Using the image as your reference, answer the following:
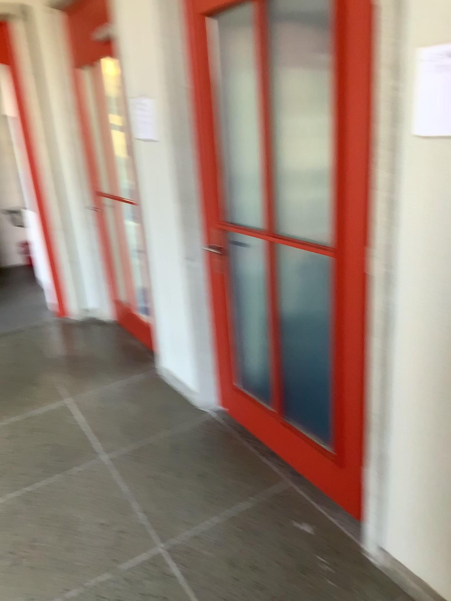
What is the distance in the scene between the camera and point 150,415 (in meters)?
2.81

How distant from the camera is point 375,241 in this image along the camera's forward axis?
145cm

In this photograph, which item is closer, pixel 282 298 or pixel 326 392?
pixel 326 392

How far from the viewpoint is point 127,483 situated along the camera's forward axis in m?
2.30

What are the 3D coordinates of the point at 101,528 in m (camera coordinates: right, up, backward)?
(-0.51, -0.97, -2.06)

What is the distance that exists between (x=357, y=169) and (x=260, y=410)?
1355 millimetres

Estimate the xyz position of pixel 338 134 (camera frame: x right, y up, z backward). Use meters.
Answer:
(0.35, 0.50, -1.56)

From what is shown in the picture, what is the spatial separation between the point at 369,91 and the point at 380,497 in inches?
51.6

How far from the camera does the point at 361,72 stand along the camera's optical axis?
4.34ft

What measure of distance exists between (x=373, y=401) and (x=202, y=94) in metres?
1.58

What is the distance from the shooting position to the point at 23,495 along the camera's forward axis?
2270mm

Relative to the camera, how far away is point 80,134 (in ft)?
12.0

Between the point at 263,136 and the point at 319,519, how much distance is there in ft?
5.06

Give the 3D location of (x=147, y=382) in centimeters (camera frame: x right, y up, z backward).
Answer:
(-48, -56, -314)

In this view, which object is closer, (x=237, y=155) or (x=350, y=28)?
(x=350, y=28)

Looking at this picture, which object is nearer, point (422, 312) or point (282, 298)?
point (422, 312)

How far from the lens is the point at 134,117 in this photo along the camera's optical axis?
2.56 meters

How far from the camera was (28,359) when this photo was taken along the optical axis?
3584mm

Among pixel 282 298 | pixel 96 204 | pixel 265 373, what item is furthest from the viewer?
pixel 96 204

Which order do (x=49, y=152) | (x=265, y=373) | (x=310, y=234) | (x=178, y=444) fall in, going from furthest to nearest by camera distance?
(x=49, y=152) → (x=178, y=444) → (x=265, y=373) → (x=310, y=234)

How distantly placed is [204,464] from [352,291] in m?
1.27

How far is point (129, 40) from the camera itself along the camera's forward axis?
2.43 meters

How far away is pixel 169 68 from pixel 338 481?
1.92 meters
